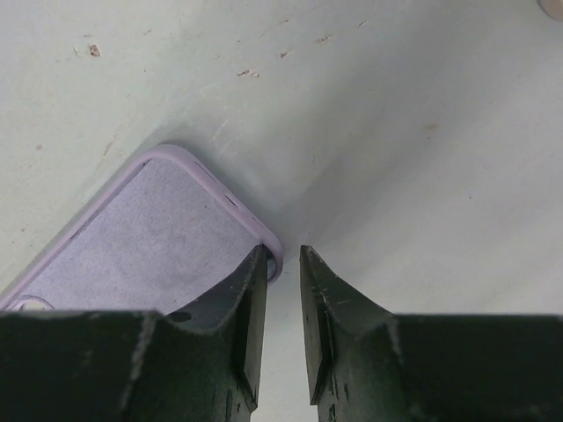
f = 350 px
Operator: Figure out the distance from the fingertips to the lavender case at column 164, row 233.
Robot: 0.054 m in a straight line.
